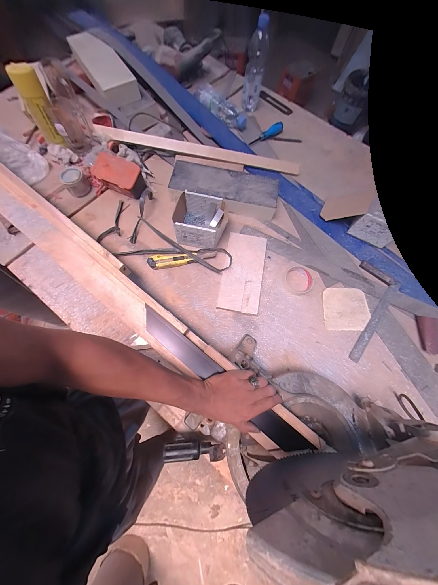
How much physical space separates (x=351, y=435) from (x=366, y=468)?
0.214 m

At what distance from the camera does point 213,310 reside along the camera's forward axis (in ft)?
1.908

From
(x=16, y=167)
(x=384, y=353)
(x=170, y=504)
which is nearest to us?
(x=384, y=353)

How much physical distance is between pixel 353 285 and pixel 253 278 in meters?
0.311

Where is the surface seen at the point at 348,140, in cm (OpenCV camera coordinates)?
(49.1, -57.0, 81.7)

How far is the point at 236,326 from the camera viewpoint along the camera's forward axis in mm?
572

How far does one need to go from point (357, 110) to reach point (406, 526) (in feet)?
7.961

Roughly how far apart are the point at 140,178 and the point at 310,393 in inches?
30.86

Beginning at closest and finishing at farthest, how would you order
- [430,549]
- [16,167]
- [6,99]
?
[430,549] → [16,167] → [6,99]

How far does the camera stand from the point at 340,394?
0.460 m

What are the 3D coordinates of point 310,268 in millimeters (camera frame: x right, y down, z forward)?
(281, -70, 646)

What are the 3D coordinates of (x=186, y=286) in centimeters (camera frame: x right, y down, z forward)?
(-9.5, -1.5, 60.0)

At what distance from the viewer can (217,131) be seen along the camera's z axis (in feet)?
2.478

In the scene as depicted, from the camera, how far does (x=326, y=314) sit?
599mm

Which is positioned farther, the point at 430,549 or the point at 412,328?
the point at 412,328

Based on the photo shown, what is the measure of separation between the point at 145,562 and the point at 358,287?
5.014 feet

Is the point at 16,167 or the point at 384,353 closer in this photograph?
the point at 384,353

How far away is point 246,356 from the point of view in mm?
451

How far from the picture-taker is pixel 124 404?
56.0cm

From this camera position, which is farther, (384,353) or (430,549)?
(384,353)

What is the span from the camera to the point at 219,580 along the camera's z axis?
0.916 meters

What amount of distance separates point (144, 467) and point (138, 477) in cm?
5.4

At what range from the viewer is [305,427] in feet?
1.256
